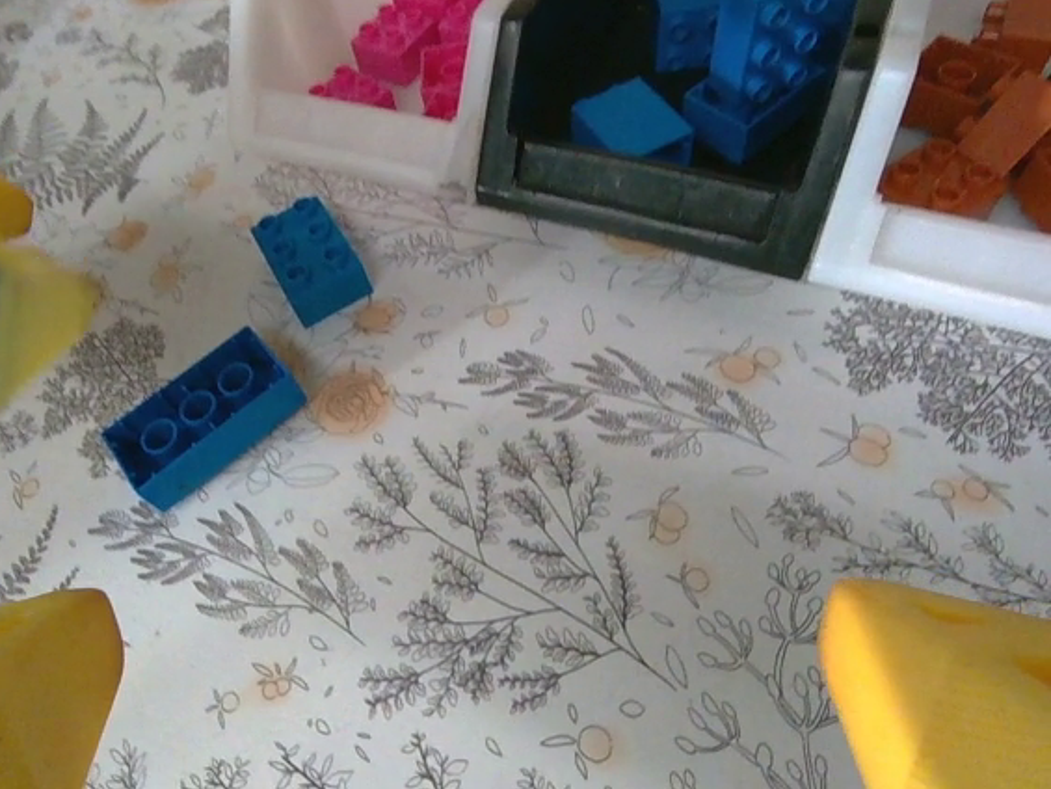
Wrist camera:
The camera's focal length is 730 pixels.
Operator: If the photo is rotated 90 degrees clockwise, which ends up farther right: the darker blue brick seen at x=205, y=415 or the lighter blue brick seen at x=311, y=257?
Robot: the lighter blue brick
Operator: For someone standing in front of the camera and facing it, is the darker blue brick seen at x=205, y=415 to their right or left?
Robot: right
